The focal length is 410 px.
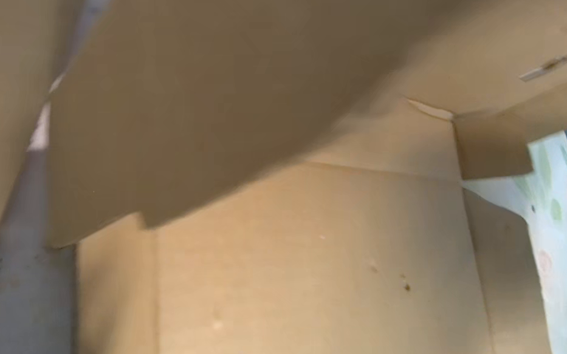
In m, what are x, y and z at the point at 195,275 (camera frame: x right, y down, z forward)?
(-0.035, 0.036, 0.161)

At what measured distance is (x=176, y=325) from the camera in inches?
5.96

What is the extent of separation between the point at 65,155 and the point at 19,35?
4.7 centimetres

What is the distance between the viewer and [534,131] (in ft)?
1.162

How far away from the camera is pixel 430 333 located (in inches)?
11.13

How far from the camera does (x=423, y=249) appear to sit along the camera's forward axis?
0.296m

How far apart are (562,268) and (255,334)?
0.417 metres

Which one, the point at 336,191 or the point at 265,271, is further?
the point at 336,191

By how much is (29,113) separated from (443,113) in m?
0.307

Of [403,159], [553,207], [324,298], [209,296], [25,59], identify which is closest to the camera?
[25,59]

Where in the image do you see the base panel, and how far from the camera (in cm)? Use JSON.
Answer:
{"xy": [305, 312], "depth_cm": 20.4}

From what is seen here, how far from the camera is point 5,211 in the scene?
11.0cm

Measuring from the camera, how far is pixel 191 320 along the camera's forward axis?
0.513ft

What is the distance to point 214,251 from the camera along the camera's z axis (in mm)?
169

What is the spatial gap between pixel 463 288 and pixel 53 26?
303mm

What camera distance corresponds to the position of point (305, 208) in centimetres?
21.6

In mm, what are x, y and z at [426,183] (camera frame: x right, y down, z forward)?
(92, 3, 316)

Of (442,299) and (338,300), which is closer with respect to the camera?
(338,300)
